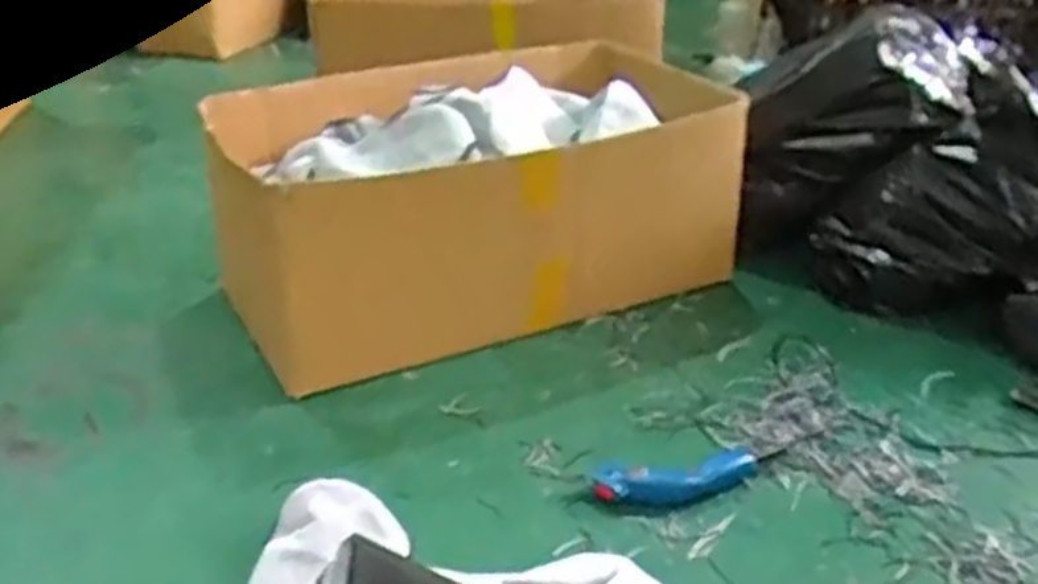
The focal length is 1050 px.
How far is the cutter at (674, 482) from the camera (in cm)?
131.0
